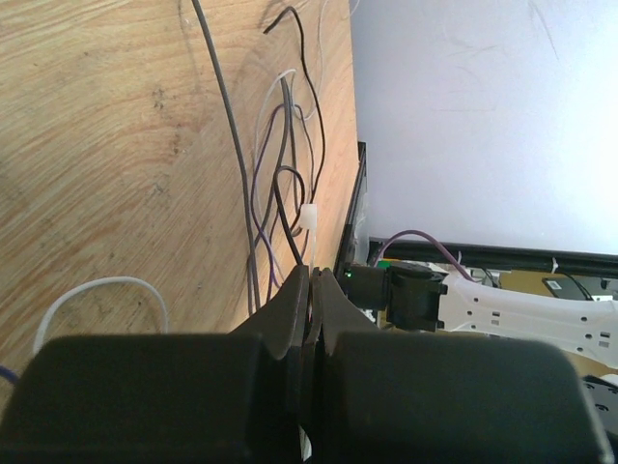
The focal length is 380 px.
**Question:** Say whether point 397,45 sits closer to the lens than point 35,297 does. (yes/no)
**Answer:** No

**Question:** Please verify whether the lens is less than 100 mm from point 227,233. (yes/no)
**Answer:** No

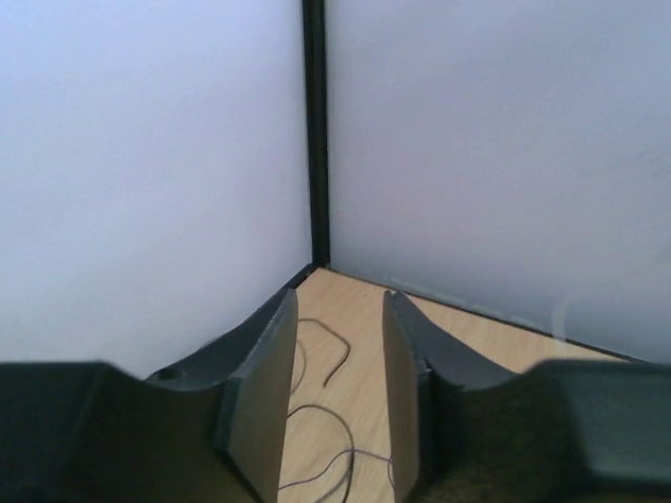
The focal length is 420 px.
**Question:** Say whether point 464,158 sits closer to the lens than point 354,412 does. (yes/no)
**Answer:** No

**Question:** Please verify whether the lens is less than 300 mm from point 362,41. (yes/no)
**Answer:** No

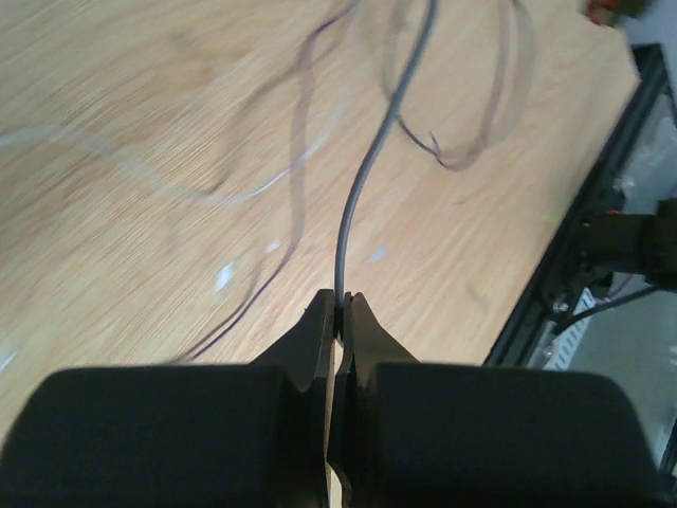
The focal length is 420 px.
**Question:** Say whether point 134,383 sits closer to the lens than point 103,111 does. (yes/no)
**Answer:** Yes

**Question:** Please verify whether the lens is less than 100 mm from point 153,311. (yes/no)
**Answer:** No

